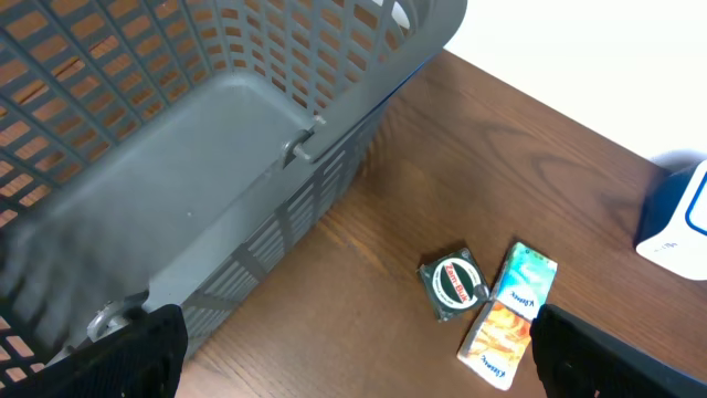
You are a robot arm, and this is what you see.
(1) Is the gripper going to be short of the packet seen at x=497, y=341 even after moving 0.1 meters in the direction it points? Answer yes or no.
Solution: Yes.
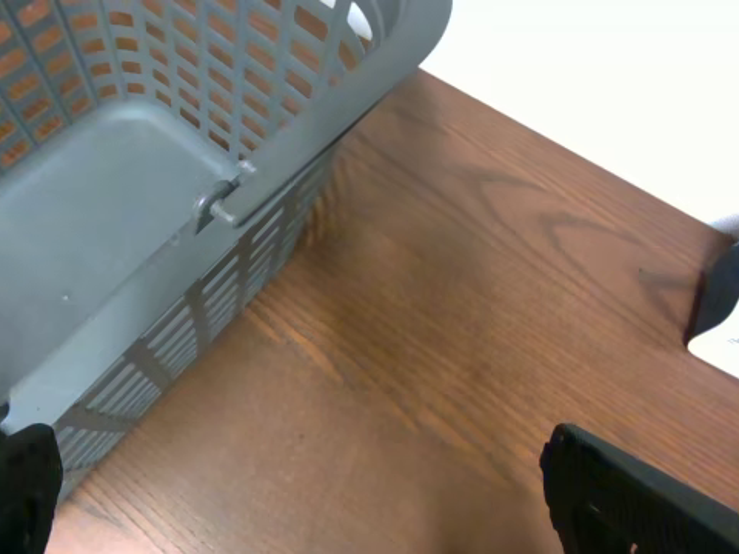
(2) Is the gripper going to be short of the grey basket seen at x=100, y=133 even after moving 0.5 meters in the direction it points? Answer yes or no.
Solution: No.
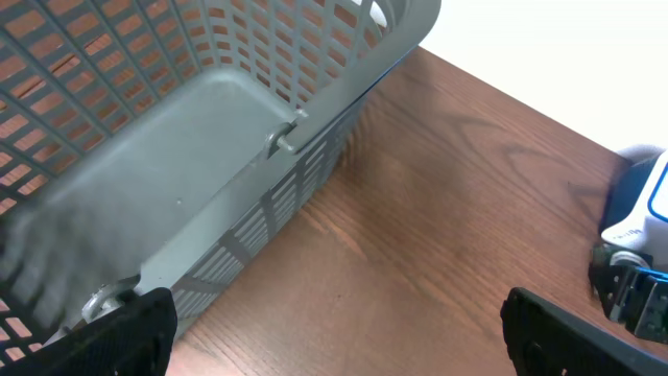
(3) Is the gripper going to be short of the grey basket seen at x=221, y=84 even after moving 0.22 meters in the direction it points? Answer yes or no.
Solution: Yes.
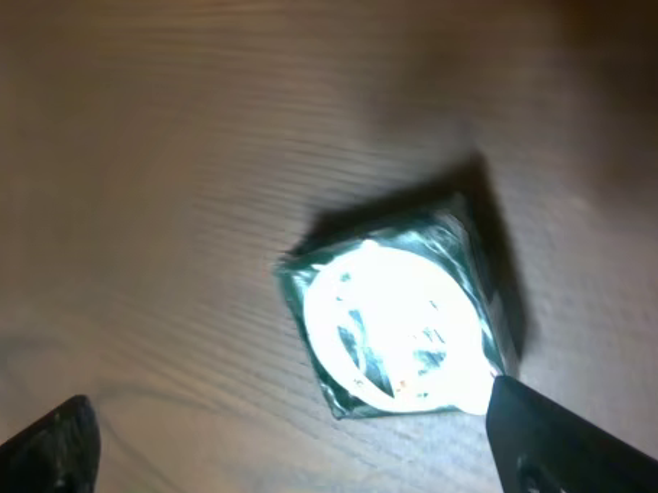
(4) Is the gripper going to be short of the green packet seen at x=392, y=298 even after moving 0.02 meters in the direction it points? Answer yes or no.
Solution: Yes.
